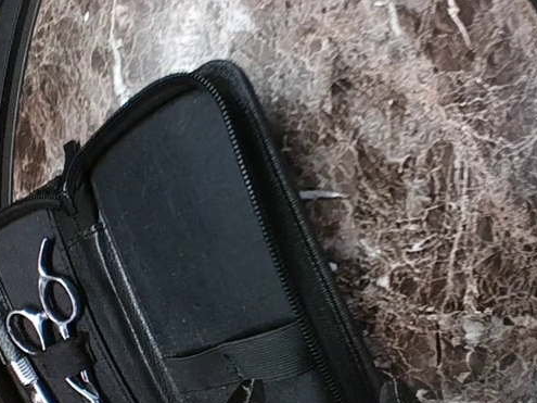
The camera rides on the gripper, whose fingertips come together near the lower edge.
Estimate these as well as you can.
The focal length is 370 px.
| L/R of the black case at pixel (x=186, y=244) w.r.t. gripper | Left. |
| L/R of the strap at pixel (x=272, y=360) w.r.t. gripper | Left. |
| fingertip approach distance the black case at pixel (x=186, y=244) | 5.3 centimetres. |
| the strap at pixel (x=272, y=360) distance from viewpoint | 12.9 centimetres. |
